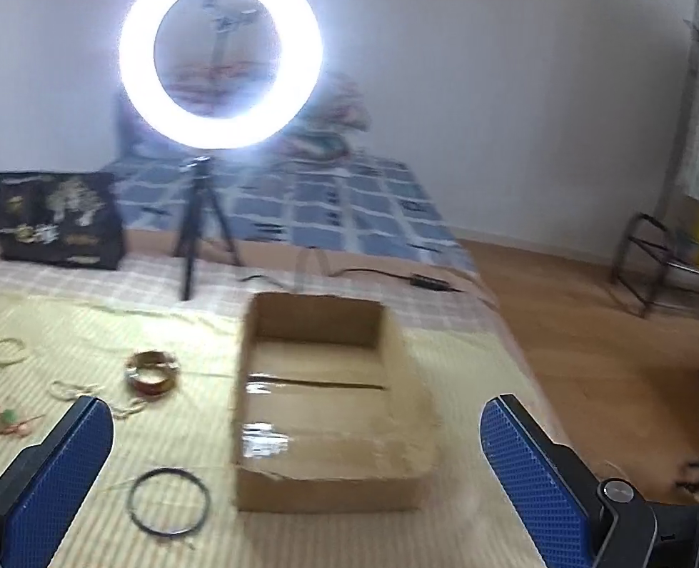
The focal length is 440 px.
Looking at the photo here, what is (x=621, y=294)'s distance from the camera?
5.804ft

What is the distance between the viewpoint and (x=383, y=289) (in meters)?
0.713

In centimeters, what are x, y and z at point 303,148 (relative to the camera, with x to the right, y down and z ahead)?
(-13.8, -41.6, 131.0)

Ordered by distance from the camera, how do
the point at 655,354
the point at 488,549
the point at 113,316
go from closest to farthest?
1. the point at 488,549
2. the point at 113,316
3. the point at 655,354

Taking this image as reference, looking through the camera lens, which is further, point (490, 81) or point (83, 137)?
point (490, 81)

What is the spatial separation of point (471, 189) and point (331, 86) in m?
0.903

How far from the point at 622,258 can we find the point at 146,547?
84.23 inches

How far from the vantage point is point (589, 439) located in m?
0.925

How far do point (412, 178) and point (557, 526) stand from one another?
154.2 cm

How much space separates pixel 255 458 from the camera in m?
0.368

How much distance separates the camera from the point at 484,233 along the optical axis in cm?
196.9

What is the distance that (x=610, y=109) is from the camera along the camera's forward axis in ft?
5.475

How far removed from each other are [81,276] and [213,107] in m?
0.323

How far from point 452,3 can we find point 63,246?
1643 millimetres

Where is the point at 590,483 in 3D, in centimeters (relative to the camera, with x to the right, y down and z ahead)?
(4.9, 3.9, 7.2)

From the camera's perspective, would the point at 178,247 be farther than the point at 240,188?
No

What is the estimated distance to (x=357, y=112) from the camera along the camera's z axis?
49.90 inches

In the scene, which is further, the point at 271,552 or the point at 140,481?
the point at 140,481

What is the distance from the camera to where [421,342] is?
58.6 centimetres

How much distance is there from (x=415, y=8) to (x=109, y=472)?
1782mm

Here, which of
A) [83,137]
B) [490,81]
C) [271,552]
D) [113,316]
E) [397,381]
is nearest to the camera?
[271,552]

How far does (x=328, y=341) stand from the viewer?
54.5 cm

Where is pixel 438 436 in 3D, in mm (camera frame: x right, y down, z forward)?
(79, 131, 362)
